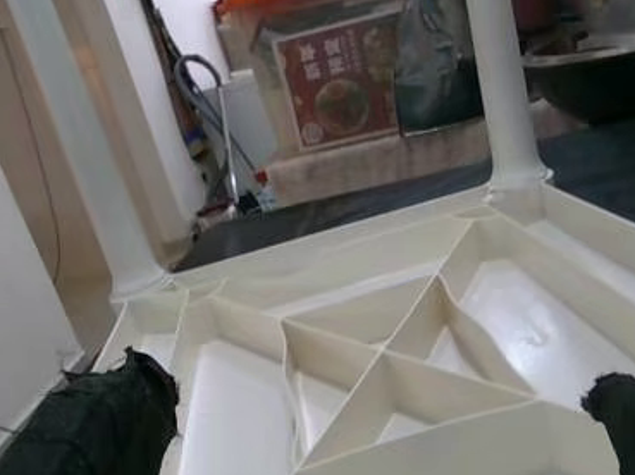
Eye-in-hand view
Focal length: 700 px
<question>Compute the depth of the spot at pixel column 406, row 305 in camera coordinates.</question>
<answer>42 centimeters</answer>
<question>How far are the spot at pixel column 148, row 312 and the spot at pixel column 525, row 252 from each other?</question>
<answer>28 centimeters</answer>
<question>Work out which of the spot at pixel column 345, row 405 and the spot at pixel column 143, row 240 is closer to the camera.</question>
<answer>the spot at pixel column 345, row 405</answer>
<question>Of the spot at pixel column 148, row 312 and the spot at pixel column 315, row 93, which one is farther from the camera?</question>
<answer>the spot at pixel column 315, row 93</answer>
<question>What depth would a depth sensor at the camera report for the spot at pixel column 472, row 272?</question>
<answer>48 centimeters</answer>
